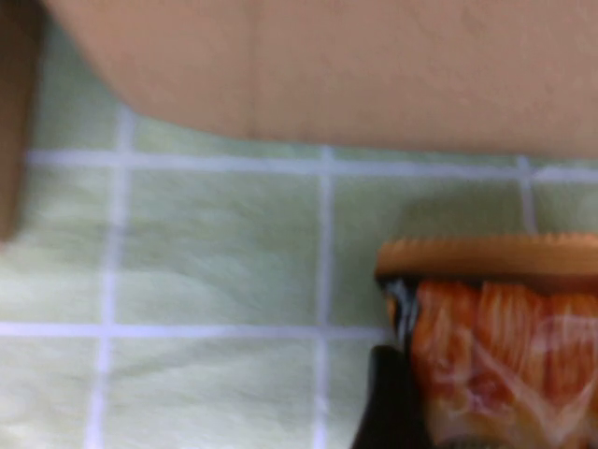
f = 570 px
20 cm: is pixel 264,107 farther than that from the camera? no
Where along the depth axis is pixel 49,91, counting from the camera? 15 cm
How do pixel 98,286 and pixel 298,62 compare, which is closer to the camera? pixel 298,62
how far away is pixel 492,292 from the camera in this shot 11 cm
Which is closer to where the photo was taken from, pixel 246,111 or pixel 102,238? pixel 246,111
